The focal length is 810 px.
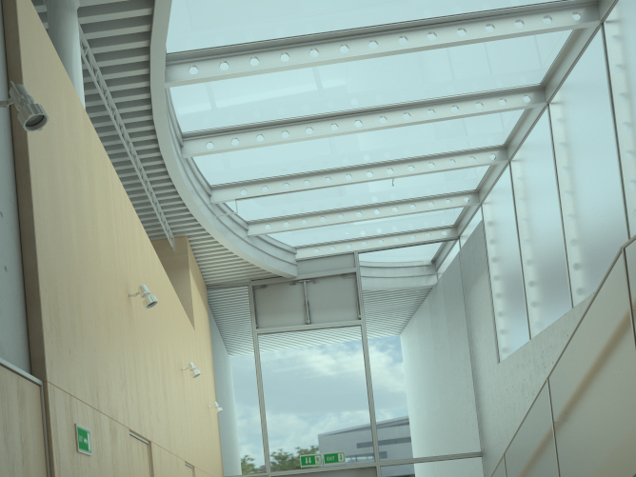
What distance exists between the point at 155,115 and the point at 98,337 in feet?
12.7

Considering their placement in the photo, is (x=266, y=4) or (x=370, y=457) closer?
(x=266, y=4)

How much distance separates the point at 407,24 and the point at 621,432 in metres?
5.30

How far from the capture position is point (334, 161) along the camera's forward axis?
468 inches

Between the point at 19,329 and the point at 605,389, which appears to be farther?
the point at 605,389

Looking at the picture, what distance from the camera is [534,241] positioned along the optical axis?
11.3m

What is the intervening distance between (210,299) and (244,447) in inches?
110

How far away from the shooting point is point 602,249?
9.04 metres

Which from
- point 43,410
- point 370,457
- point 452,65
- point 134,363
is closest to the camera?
point 43,410

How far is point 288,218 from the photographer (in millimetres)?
13762

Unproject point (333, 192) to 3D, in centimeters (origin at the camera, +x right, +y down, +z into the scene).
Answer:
(24, -65, 1304)

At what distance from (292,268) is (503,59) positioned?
20.5 ft

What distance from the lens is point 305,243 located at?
15.2 meters

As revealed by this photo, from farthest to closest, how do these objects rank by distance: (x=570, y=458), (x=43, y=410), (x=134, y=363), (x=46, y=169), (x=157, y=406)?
1. (x=157, y=406)
2. (x=134, y=363)
3. (x=570, y=458)
4. (x=46, y=169)
5. (x=43, y=410)

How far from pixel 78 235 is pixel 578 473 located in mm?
3679

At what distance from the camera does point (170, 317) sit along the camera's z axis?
9066 mm

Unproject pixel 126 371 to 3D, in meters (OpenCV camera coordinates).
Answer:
(-1.40, 0.95, 5.90)

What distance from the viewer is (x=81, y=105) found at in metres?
5.71

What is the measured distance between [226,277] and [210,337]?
1.10 metres

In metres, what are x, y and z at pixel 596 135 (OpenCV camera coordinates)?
(2.97, -1.04, 9.23)

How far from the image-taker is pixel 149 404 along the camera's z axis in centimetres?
673

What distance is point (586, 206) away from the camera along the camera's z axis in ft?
31.2

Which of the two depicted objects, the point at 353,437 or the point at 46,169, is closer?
the point at 46,169
